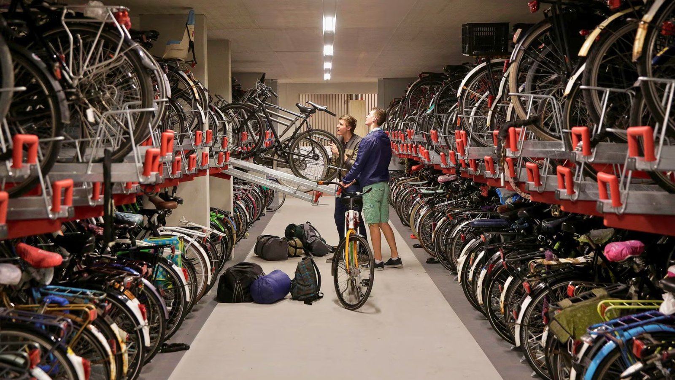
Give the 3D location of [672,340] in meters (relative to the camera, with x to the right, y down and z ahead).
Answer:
(1.43, 0.64, 2.64)

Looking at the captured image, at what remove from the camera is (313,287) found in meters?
5.86

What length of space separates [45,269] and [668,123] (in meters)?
2.93

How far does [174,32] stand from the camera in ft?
21.0

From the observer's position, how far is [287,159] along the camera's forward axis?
8.97m

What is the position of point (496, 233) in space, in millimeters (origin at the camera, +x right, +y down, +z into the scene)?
(1272, 350, 4941)

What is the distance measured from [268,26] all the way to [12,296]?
17.9 feet

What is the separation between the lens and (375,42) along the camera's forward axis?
9.11m

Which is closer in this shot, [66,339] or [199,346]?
[66,339]

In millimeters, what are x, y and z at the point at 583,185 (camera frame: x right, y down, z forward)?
(1224, -22, 3072)

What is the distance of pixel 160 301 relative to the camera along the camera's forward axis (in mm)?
3986

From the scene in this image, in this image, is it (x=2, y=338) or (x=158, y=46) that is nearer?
(x=2, y=338)

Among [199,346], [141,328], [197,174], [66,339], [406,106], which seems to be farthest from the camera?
[406,106]

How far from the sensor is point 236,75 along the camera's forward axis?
42.7 ft

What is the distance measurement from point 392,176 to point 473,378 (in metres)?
9.42

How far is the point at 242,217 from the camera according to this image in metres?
9.07

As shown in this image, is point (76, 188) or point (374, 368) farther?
point (374, 368)

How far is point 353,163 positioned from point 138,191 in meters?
4.41

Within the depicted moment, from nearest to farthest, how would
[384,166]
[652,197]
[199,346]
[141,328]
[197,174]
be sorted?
[652,197]
[141,328]
[199,346]
[197,174]
[384,166]

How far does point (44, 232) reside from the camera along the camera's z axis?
266 cm

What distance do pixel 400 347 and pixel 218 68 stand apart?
5.37 m

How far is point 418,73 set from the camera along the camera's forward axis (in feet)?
44.3

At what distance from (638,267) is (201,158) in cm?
358
